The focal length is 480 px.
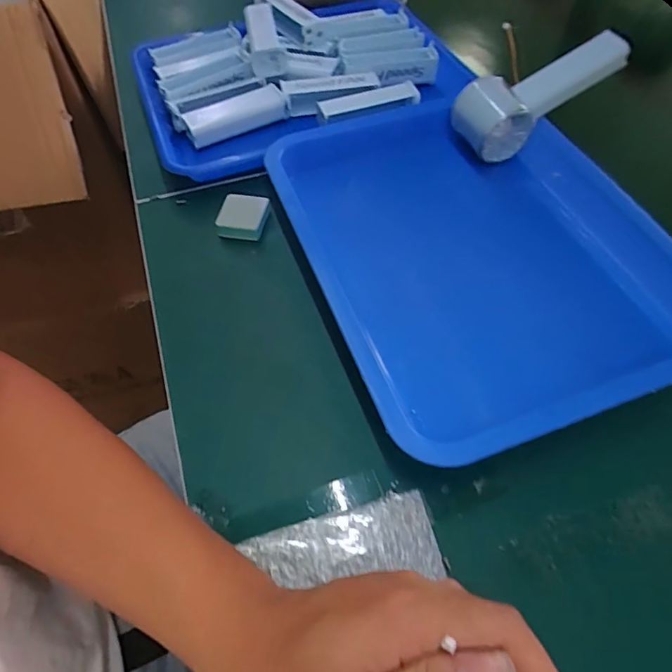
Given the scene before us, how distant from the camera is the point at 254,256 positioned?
0.41m

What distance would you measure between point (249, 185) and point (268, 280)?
108 mm

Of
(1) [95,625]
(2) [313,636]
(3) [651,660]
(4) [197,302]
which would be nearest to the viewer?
(2) [313,636]

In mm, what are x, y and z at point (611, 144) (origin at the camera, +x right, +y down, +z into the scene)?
(696, -483, 1211)

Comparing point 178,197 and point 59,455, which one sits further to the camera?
point 178,197

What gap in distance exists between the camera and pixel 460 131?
470 millimetres

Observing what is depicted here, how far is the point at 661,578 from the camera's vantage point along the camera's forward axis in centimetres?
27.0

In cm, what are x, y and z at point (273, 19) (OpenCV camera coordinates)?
(-7.1, -35.7, 54.1)

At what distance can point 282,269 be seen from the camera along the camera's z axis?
1.282 feet

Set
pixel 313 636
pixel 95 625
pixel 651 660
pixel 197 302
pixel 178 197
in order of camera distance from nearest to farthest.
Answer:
1. pixel 313 636
2. pixel 651 660
3. pixel 95 625
4. pixel 197 302
5. pixel 178 197

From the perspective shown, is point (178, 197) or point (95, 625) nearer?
point (95, 625)

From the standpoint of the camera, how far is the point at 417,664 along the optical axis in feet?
0.59

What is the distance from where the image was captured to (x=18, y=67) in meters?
0.44

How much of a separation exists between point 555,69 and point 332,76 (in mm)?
218

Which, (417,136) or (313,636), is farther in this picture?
(417,136)

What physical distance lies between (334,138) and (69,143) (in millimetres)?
257

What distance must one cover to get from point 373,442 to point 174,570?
0.448ft

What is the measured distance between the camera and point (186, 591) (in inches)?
8.77

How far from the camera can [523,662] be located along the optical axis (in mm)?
176

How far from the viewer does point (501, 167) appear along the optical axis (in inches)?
18.40

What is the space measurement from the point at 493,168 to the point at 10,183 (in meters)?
0.46

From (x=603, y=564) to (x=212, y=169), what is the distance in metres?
0.42

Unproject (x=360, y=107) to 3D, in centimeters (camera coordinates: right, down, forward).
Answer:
(2.4, -22.9, 48.0)
